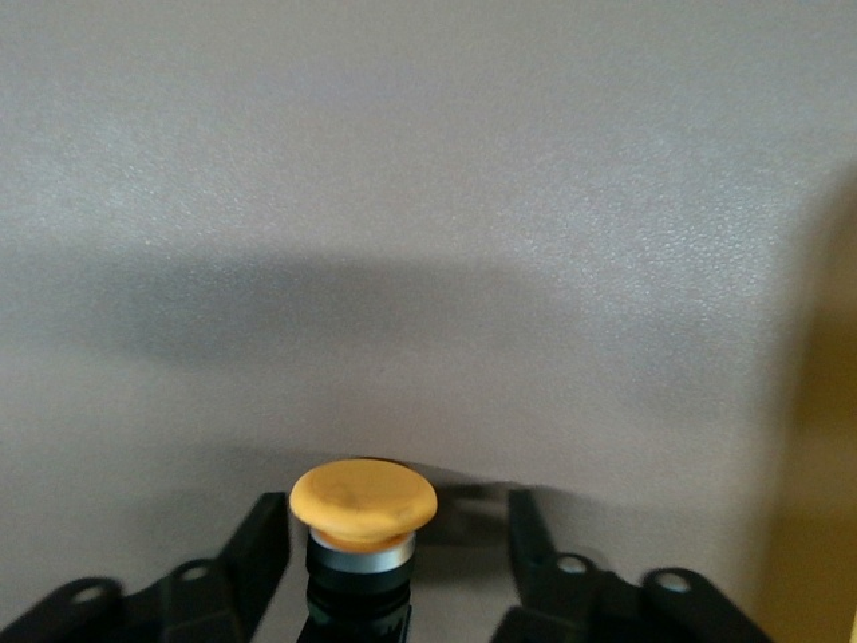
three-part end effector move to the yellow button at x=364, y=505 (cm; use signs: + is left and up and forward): 1, 2, -3
